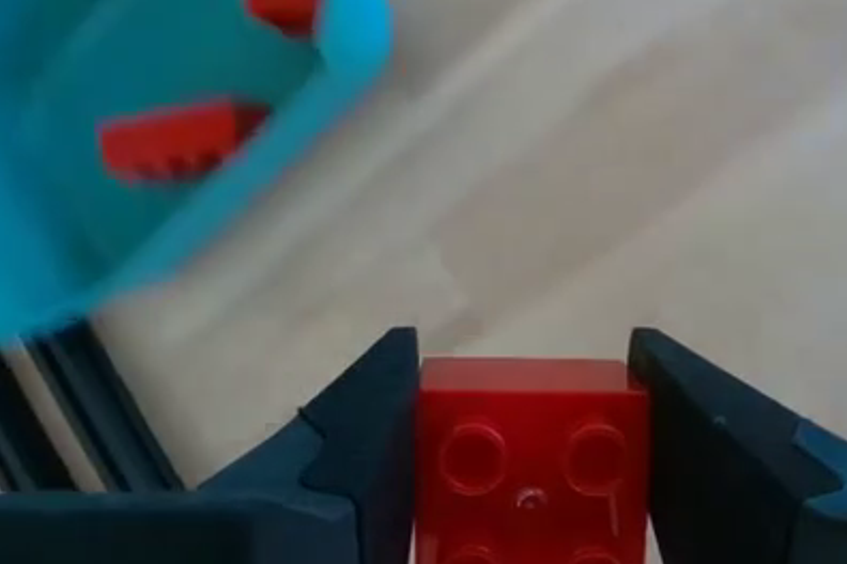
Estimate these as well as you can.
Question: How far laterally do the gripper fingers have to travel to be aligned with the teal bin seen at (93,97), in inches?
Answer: left 7.3 inches

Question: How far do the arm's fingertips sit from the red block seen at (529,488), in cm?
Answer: 2.4 centimeters

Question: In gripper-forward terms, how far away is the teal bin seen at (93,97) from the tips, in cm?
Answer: 23.5 centimeters

